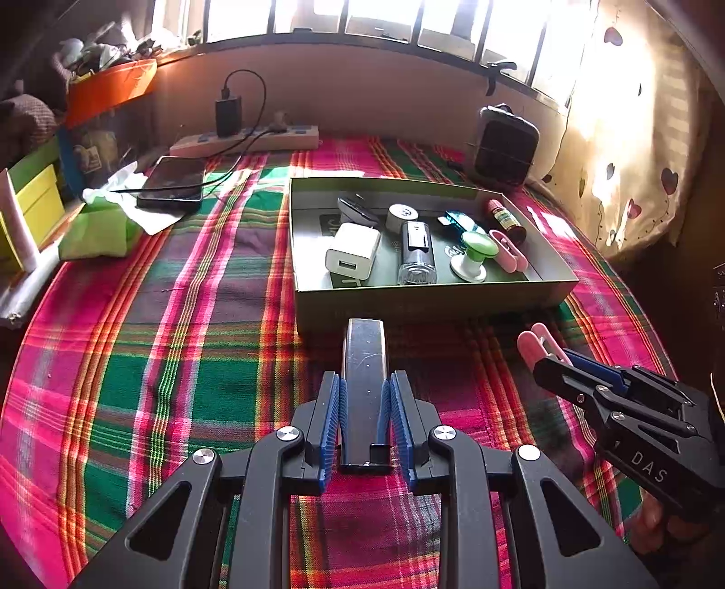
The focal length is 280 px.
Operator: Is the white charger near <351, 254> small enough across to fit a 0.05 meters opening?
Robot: Yes.
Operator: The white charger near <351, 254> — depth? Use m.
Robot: 0.19 meters.
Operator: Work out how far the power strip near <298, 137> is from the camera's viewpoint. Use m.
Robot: 0.38 meters.
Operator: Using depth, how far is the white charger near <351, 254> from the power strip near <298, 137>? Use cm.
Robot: 31 centimeters.
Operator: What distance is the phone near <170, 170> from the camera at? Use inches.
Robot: 10 inches.
